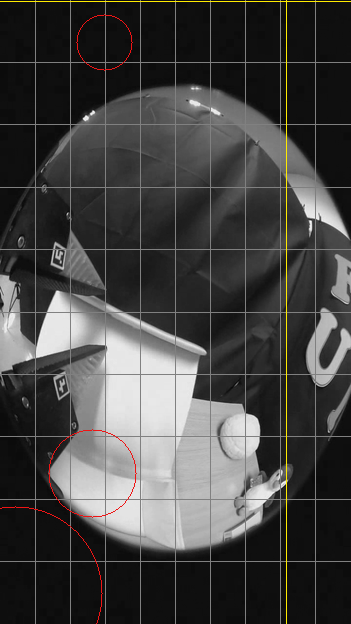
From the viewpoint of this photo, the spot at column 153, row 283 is 26.1 in away.
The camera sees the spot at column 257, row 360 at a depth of 28.7 in.
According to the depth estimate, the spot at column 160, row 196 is 20.1 in from the camera.
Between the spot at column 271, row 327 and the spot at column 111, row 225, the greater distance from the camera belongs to the spot at column 271, row 327.
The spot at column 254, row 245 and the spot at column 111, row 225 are 29.0 in apart.
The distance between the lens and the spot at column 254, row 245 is 23.4 in.
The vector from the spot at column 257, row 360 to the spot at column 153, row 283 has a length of 29.3 in.
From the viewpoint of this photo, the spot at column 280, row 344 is 25.1 in away.
